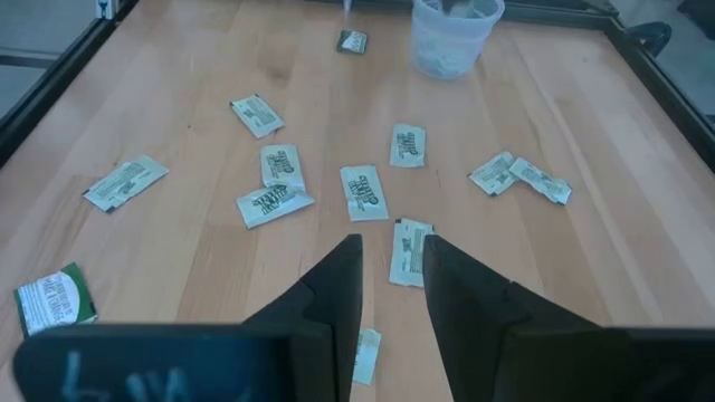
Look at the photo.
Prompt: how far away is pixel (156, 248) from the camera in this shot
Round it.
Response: About 29 cm.

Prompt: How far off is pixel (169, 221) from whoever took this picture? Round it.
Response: About 30 cm.

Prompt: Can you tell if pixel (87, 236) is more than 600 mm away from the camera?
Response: No.

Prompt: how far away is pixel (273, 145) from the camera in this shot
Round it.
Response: About 36 cm.

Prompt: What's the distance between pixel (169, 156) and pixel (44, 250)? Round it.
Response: About 12 cm.

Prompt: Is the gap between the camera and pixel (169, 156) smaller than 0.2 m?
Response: No.

